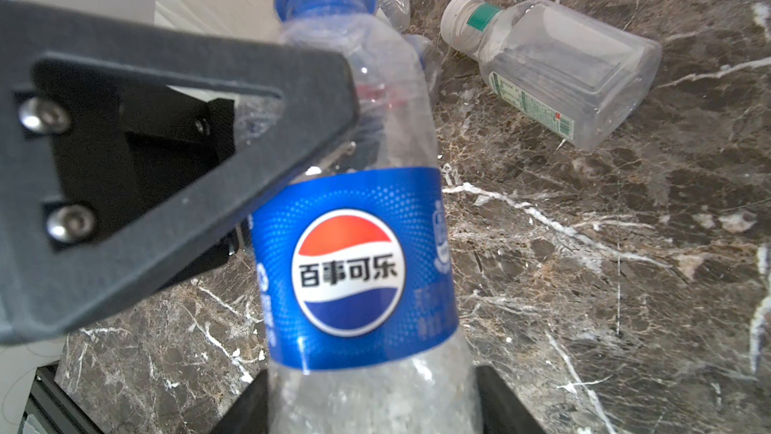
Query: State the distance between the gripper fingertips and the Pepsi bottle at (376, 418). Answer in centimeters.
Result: 2.9
